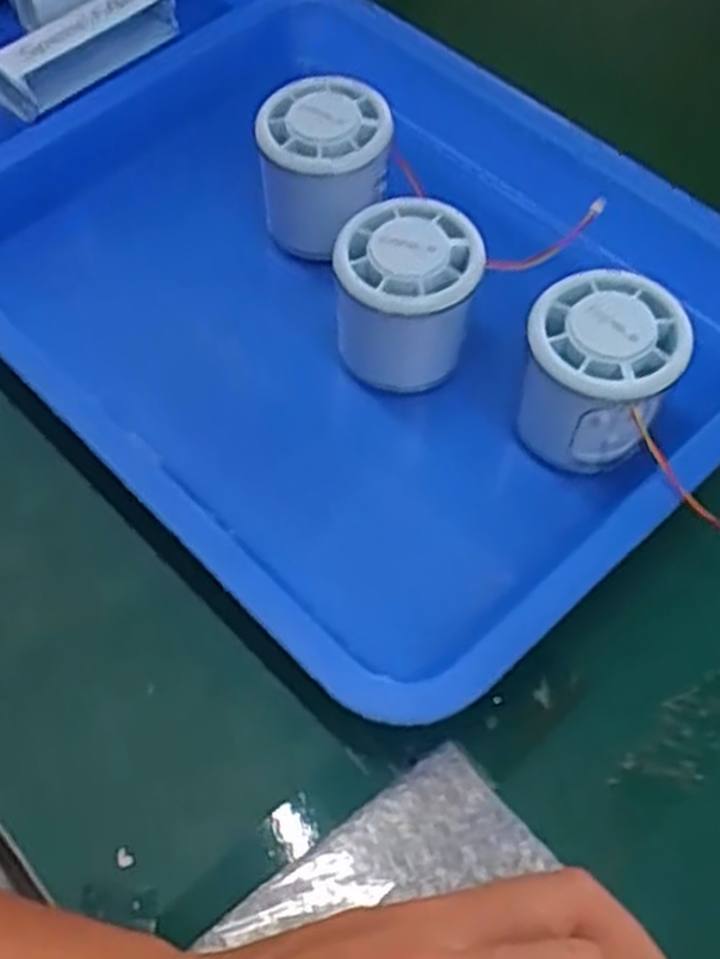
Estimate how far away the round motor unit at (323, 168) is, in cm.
45.1
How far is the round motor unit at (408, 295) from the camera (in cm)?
41.0
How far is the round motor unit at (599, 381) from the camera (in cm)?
38.2
